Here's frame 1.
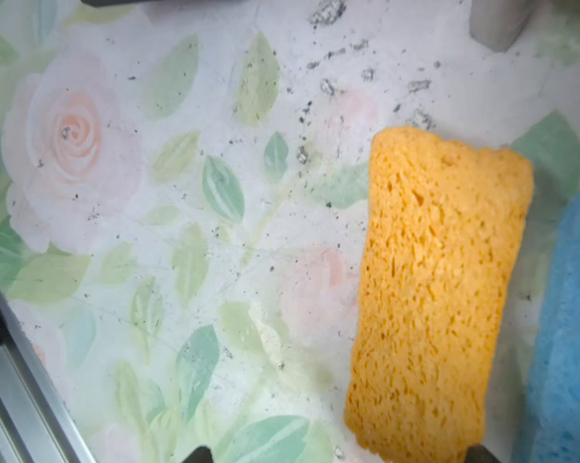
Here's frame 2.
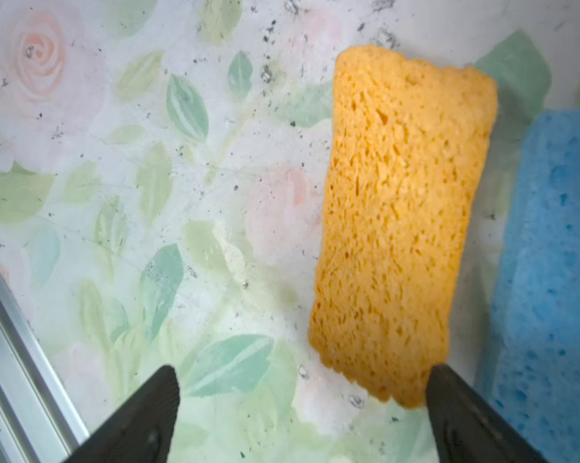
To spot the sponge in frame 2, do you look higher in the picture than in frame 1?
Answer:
yes
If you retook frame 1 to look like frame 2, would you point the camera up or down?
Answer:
down
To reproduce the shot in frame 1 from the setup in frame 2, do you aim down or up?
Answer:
up
